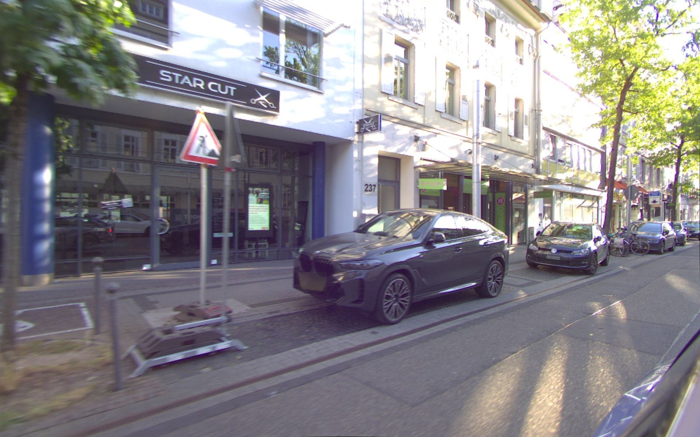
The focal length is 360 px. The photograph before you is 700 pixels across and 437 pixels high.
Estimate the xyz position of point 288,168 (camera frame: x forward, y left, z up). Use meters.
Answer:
(13.53, 2.11, 1.65)

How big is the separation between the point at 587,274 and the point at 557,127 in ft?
45.0

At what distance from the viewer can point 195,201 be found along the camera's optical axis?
30184 mm

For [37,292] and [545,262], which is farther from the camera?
[545,262]

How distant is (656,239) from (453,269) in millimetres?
15718

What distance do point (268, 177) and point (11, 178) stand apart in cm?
1165

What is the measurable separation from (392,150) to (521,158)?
956cm

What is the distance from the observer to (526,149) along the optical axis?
18876 mm

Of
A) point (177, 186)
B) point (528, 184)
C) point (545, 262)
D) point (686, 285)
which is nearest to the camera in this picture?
point (686, 285)

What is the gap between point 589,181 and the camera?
82.3 ft

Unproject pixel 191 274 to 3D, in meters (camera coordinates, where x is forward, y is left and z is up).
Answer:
(8.33, 3.54, -1.32)

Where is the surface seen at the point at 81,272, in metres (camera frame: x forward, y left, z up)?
(7.86, 5.73, -1.22)

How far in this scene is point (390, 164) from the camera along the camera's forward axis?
44.0 feet

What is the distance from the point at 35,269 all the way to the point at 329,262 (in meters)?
5.82

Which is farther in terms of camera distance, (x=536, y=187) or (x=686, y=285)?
(x=536, y=187)

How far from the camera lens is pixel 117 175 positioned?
46.4 ft

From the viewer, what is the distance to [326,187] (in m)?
12.2

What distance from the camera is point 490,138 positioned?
650 inches

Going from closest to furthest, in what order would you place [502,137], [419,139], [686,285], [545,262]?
[686,285]
[545,262]
[419,139]
[502,137]

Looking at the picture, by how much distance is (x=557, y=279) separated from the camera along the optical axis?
367 inches

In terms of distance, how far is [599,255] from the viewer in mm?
10613

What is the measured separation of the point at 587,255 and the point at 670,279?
5.86 ft

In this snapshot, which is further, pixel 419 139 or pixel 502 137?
pixel 502 137
